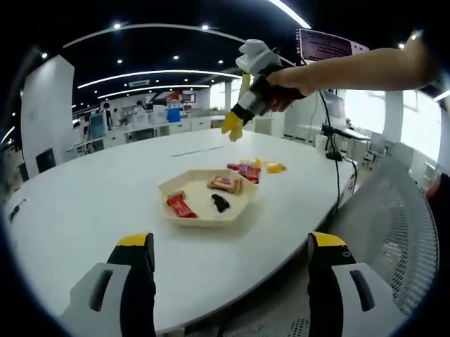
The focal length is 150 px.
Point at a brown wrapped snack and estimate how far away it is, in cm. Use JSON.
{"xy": [225, 184], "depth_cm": 34.5}
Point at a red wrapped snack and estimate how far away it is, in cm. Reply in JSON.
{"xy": [181, 205], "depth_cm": 26.6}
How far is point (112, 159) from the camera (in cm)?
60.2
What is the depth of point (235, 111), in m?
0.254
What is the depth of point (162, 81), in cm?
473.2
